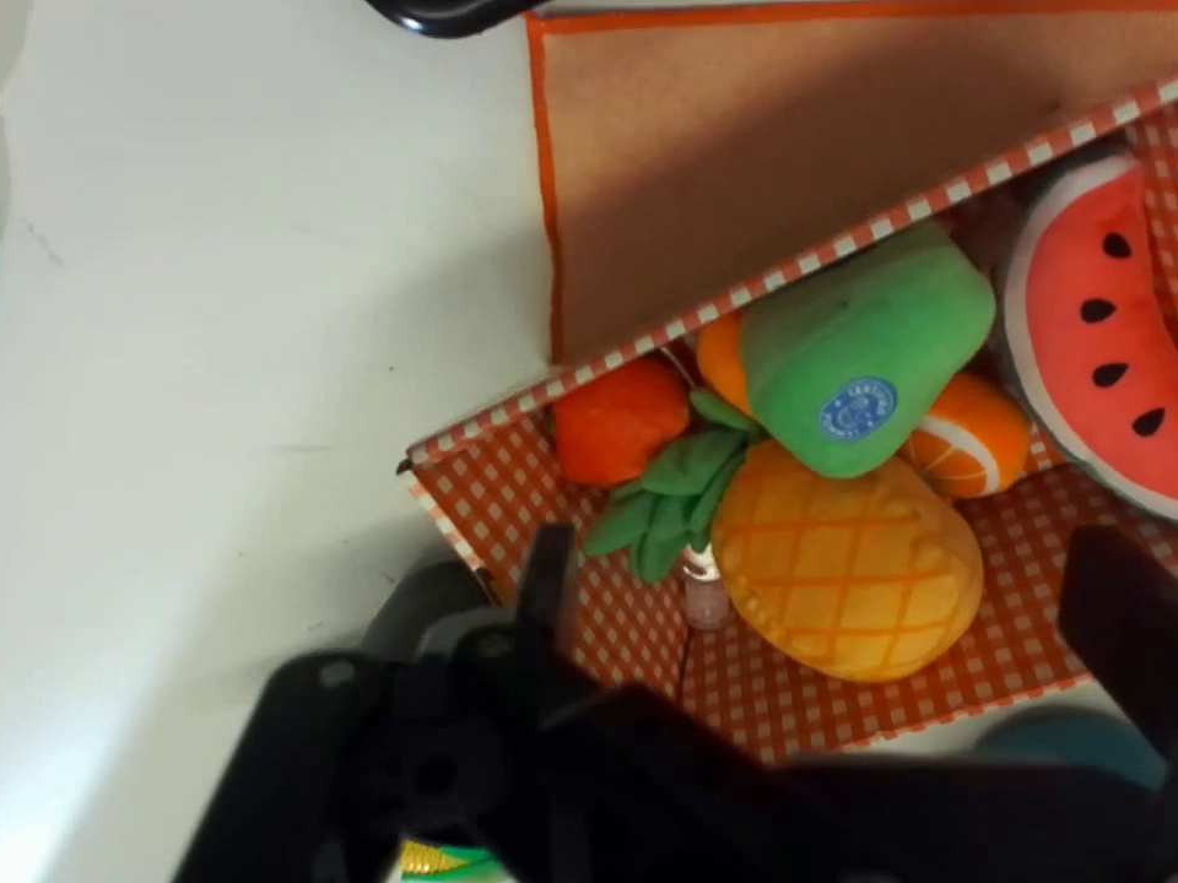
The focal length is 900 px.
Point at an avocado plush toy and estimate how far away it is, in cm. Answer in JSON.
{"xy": [860, 339], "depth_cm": 25.7}
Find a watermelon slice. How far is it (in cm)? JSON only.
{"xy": [1111, 390], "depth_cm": 28.4}
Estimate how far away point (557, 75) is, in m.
0.333
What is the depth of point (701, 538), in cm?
35.1
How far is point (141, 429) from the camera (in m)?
0.436
